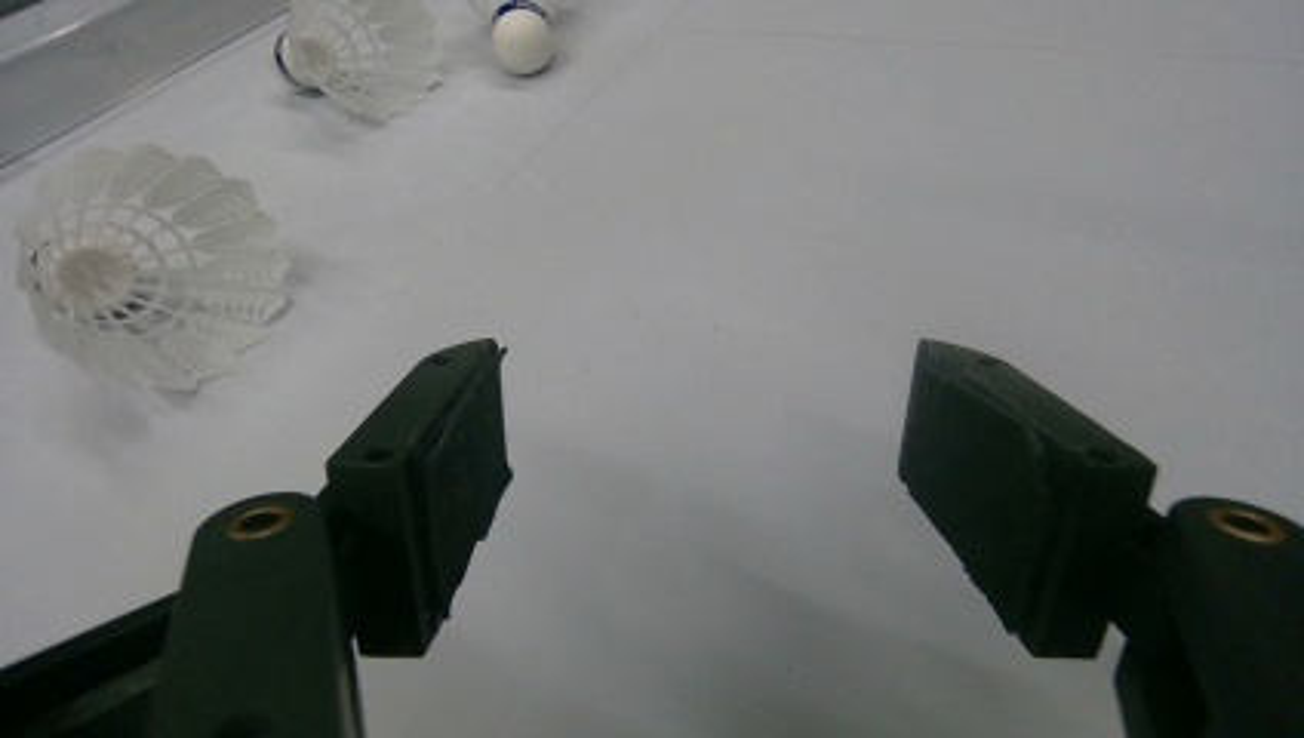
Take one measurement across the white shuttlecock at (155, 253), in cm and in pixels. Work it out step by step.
Physical size ≈ 6.0 cm
Opposite edges: (99, 366), (202, 160)
Size in the image = √((202 − 99)² + (366 − 160)²) = 230 px
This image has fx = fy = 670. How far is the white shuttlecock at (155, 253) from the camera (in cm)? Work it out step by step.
Distance from the camera = focal length × physical size ÷ size in the image = 670 × 6.0 ÷ 230 = 17.5 cm
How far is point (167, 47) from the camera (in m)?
0.381
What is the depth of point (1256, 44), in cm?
23.7
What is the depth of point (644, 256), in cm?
19.8
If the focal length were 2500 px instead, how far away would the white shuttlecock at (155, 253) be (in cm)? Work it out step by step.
Distance from the camera = focal length × physical size ÷ size in the image = 2500 × 6.0 ÷ 230 = 65.2 cm
